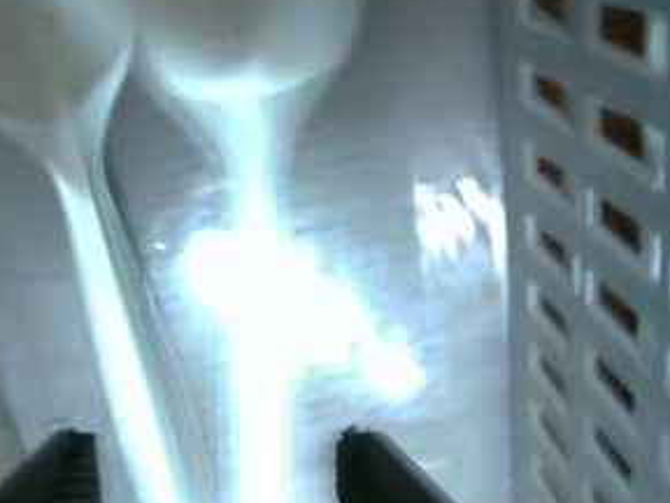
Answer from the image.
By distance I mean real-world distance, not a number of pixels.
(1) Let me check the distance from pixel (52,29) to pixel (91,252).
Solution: It's about 1.7 in.
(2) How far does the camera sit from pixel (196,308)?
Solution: It's about 5.8 in away.
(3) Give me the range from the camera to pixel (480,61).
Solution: Maybe 5.3 in.
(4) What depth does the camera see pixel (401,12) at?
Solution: That's 5.0 in.
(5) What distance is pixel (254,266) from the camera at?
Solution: Maybe 5.7 in.
